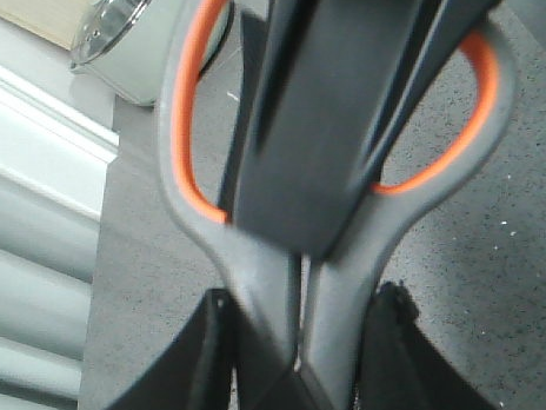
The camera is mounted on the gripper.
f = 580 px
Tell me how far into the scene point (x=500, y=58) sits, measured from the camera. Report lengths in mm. approximately 106 millimeters
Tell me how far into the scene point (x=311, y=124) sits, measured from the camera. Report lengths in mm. approximately 109 millimeters
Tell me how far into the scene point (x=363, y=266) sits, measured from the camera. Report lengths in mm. approximately 110 millimeters
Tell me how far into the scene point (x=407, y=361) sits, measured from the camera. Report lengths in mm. approximately 87 millimeters
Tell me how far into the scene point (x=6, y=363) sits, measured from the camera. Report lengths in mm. approximately 696 millimeters
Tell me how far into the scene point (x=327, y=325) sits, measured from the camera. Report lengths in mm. approximately 110 millimeters
